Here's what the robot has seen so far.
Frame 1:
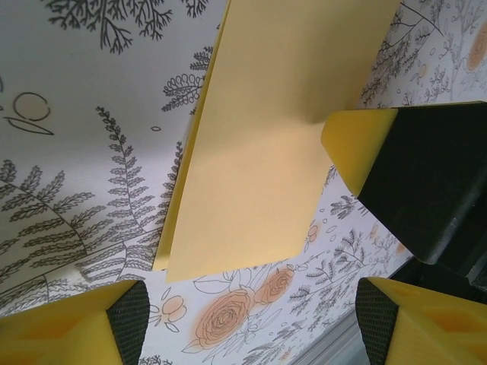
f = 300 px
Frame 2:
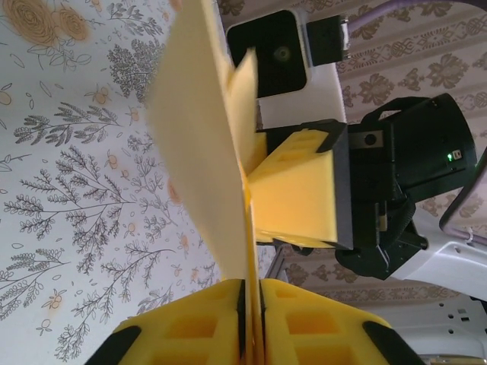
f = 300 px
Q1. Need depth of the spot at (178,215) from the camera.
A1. 37.5 centimeters

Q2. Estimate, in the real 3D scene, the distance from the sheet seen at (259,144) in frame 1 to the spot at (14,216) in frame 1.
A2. 8.8 centimeters

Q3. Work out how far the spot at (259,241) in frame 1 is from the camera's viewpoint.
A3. 15.2 centimeters

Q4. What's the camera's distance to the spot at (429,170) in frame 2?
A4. 20.5 centimeters

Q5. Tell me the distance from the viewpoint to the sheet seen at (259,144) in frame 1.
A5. 12.8 centimeters

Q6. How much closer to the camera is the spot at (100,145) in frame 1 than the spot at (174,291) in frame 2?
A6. 25.4 centimeters

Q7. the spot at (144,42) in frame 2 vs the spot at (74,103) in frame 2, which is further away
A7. the spot at (144,42) in frame 2

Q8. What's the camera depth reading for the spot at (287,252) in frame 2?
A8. 77.3 centimeters

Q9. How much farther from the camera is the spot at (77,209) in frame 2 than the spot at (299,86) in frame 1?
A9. 11.1 centimeters

